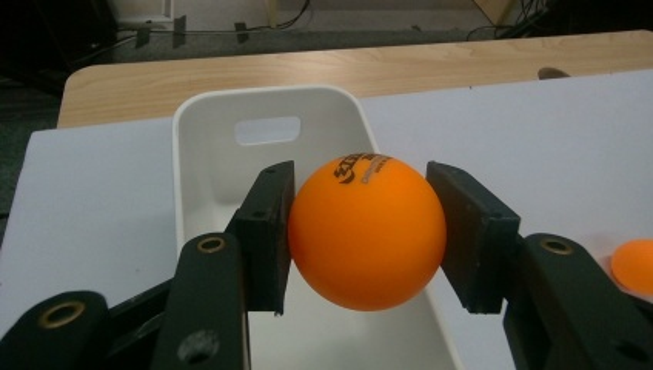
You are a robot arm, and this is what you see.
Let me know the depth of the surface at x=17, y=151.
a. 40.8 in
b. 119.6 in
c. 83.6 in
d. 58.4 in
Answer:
a. 40.8 in
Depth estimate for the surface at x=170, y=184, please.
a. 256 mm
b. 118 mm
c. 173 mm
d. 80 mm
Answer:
a. 256 mm
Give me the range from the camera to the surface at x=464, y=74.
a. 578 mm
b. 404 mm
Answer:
b. 404 mm
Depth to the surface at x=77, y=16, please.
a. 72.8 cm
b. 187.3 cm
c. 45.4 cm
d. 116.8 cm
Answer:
d. 116.8 cm
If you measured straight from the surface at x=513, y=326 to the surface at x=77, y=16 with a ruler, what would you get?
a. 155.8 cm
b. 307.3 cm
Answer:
a. 155.8 cm
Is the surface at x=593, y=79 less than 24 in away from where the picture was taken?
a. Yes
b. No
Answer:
a. Yes
